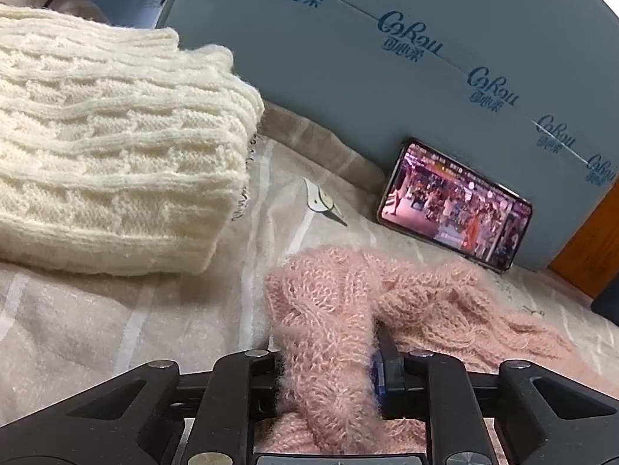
Now determine: the lit phone or the blue-grey printed board, which is farther from the camera?
=> lit phone
What does the lit phone measure across in meters? A rough figure will do. Just the number.
=> 0.07
